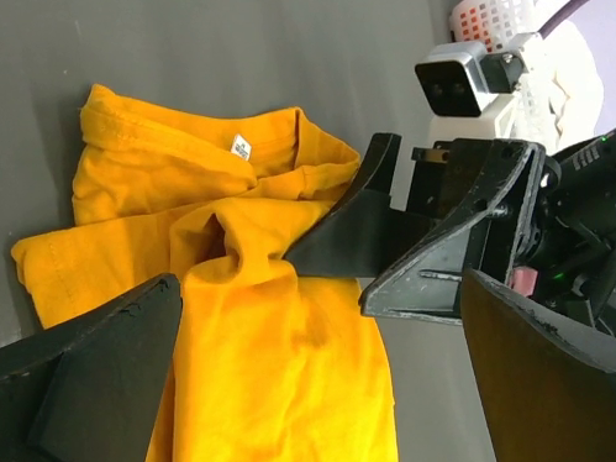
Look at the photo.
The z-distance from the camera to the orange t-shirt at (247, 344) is 0.235 m.
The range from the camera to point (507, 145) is 0.252 m.
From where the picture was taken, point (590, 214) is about 0.304 m away.
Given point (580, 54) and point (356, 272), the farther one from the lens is point (580, 54).
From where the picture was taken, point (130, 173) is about 0.210 m away.
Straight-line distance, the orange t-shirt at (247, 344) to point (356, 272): 0.111 m.
